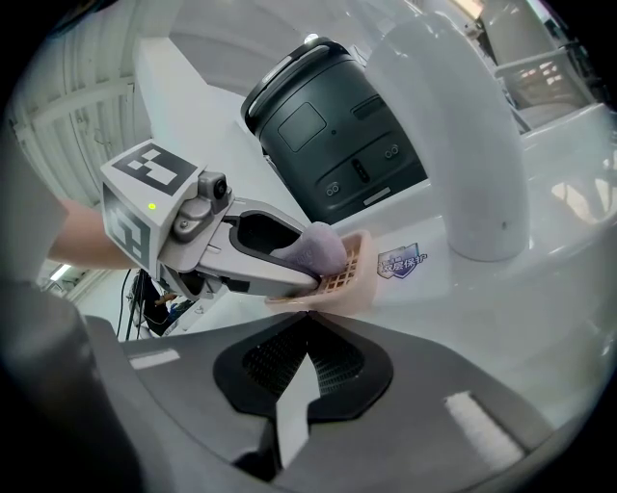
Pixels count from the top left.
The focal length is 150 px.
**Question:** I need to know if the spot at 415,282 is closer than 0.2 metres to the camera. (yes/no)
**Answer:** Yes

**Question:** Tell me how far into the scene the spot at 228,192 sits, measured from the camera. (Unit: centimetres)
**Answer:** 13 centimetres

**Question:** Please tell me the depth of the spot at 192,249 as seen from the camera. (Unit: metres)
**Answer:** 0.09 metres

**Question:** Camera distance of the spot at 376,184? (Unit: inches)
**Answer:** 18 inches

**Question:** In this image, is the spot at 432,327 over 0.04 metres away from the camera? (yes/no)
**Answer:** Yes

